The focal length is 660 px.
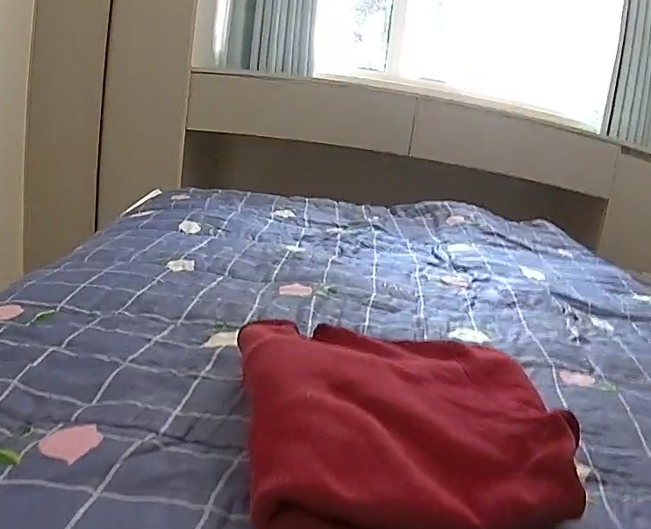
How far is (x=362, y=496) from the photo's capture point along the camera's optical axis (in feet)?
1.08

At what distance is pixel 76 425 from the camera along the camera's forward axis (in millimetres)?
419

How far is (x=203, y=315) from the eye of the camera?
0.68 metres

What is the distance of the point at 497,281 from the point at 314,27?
1.63 meters

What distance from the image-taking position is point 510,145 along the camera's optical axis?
197.8 cm

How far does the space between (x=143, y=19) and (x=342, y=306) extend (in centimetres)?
151.6

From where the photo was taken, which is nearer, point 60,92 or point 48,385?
point 48,385

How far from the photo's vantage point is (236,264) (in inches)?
35.47

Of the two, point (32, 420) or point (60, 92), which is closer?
point (32, 420)

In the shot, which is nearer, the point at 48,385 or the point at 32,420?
the point at 32,420

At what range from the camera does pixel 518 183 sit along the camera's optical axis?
2096 mm

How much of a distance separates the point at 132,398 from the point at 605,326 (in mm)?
677

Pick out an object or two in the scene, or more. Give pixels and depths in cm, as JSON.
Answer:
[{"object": "red garment", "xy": [402, 452], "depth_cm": 38.0}]

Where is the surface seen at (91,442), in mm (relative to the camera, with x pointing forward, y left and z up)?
(400, 155, -114)

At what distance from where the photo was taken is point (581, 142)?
1961 millimetres

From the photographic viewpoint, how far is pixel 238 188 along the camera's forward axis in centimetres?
223.9

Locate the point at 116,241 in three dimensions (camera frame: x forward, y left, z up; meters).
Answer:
(0.962, 0.316, 0.043)

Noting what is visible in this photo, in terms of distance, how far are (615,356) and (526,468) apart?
1.376 ft
